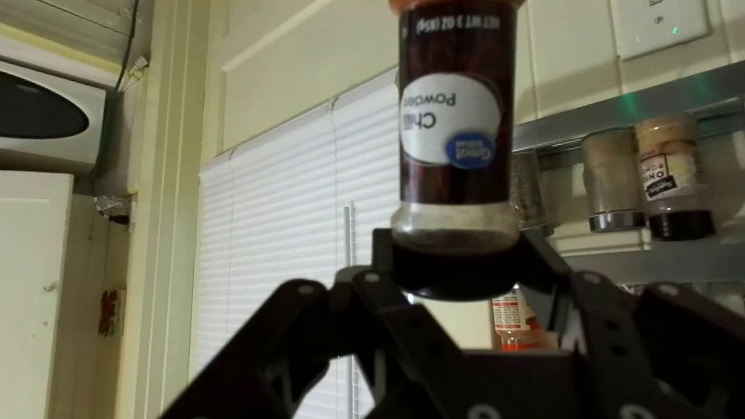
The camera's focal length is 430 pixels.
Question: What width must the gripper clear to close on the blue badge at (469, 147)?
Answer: 0.5 in

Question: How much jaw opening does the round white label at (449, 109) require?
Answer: 1.3 in

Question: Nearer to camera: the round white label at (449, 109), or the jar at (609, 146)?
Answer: the round white label

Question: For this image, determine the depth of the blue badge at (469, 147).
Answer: 5.4 in

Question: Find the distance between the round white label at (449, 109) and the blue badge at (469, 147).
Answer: 0.5 in

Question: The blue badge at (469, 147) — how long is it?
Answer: 0.7 in

